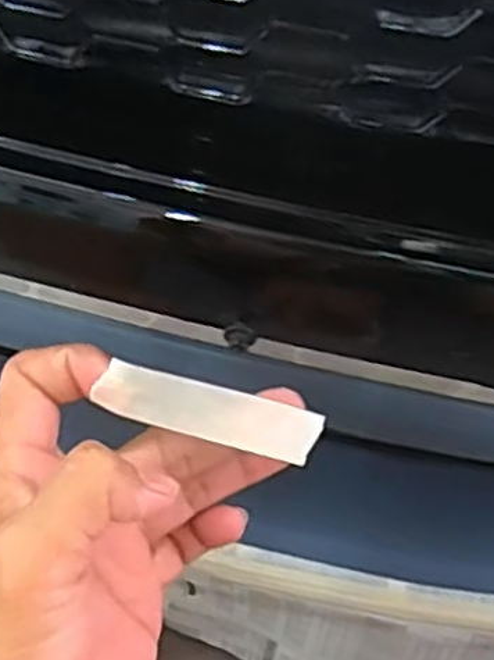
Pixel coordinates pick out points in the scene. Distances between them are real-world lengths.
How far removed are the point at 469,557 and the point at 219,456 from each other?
293mm

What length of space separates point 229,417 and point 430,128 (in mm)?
167

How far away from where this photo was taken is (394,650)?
58.0cm

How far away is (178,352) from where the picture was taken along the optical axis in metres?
0.412

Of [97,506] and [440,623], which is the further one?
[440,623]

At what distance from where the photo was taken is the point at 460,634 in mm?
559

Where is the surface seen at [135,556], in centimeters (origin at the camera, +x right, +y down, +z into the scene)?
(-3.8, 7.7, 30.2)

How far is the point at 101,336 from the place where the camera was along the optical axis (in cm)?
41.0

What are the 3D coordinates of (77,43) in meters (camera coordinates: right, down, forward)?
(-0.076, -0.127, 0.386)

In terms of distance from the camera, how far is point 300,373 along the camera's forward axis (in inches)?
16.33

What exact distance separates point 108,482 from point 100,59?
0.727 feet

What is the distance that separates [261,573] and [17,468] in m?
0.311

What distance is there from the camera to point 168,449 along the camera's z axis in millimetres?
294

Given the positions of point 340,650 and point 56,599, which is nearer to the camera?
point 56,599

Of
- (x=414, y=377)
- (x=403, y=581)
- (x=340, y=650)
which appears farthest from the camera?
(x=340, y=650)

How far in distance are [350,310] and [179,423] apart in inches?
15.46

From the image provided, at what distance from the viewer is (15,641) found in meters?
0.227

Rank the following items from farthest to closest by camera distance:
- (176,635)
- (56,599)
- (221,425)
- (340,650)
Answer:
1. (176,635)
2. (340,650)
3. (221,425)
4. (56,599)

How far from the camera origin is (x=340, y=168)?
1.515 feet

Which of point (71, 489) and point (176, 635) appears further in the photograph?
point (176, 635)

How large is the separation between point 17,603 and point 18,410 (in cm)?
7.3

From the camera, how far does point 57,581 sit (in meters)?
0.230

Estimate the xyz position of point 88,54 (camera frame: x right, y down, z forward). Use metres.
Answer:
(-0.071, -0.122, 0.387)
